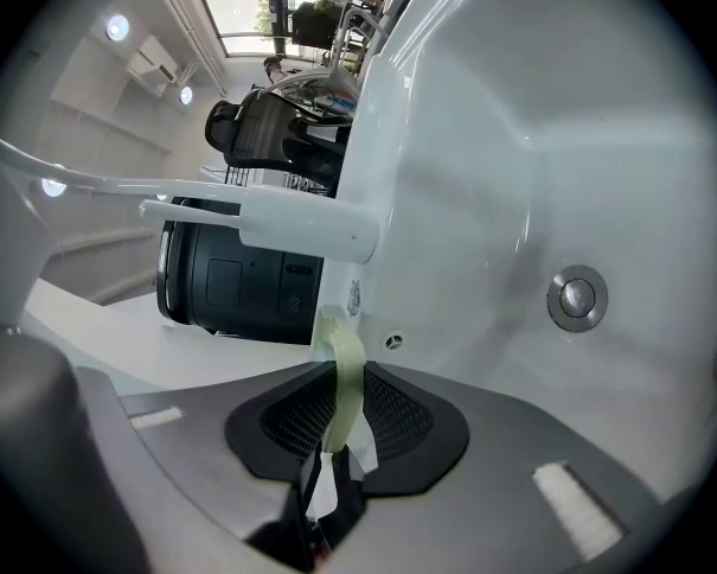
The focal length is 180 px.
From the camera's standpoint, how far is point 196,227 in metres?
0.455

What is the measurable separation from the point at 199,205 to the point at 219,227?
12.6cm

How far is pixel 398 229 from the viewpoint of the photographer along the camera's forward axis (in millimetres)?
136

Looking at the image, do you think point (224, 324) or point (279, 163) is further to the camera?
point (279, 163)

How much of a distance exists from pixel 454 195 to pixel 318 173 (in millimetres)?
866

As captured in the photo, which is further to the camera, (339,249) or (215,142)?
(215,142)

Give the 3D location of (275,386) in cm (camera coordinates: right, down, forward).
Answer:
(-3.7, 4.6, 7.3)

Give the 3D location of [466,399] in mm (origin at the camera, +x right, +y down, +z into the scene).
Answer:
(45, 47, 63)

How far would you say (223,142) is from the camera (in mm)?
563

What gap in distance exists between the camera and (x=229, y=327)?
0.527 m

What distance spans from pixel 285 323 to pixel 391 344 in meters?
0.494

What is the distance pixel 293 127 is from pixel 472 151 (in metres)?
0.959

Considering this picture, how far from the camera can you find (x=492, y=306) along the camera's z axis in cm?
15.9

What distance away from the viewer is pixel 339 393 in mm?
104

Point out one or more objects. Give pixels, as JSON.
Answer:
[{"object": "drain plug", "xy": [576, 298]}]

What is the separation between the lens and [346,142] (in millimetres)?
732

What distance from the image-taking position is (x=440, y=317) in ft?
0.529

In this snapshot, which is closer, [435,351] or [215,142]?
[435,351]
